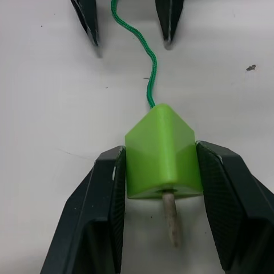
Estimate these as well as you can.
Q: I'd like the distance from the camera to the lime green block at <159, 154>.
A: Its depth is about 7.9 cm.
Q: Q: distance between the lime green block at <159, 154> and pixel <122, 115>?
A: Best guess: 4.2 cm.
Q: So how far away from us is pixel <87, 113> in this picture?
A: 11.4 cm from the camera.
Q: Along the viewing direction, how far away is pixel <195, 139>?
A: Its depth is about 9.9 cm.
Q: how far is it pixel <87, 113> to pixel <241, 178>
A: approx 7.8 cm
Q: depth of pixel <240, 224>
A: 5.9 cm or so.
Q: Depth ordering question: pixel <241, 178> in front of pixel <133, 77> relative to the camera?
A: yes
